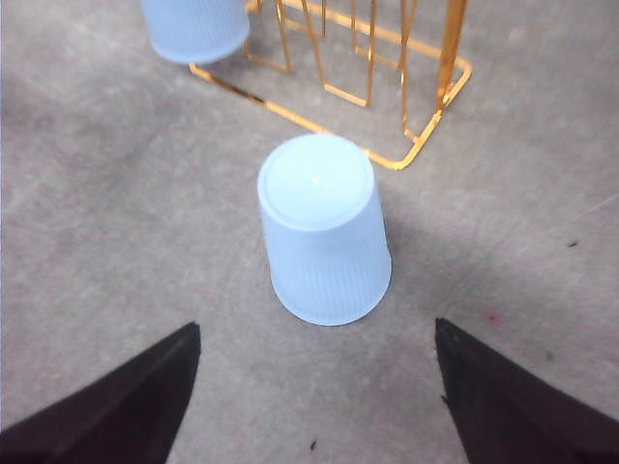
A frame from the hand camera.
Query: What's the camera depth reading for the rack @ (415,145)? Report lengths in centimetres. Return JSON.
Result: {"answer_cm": 33.7}
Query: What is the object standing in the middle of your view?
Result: It looks like a light blue cup turned upside down.
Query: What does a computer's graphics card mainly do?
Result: It processes and renders the images shown on the screen.
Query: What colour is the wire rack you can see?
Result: The wire rack is a golden orange colour.
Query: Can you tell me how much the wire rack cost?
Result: I can't tell its price.
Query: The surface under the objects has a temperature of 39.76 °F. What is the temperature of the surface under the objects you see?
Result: It is 39.76 °F.
